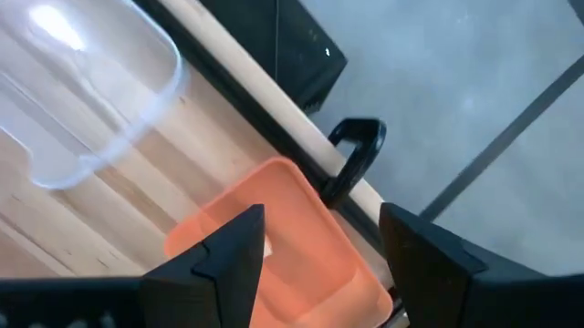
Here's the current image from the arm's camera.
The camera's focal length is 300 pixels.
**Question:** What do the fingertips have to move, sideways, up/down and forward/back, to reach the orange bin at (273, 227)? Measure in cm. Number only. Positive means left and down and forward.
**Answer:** [+3.6, +11.9, +17.7]

